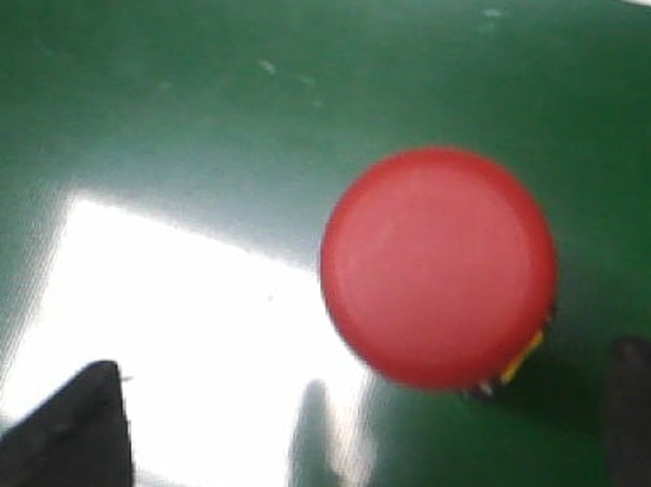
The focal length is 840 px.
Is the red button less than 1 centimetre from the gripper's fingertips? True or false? False
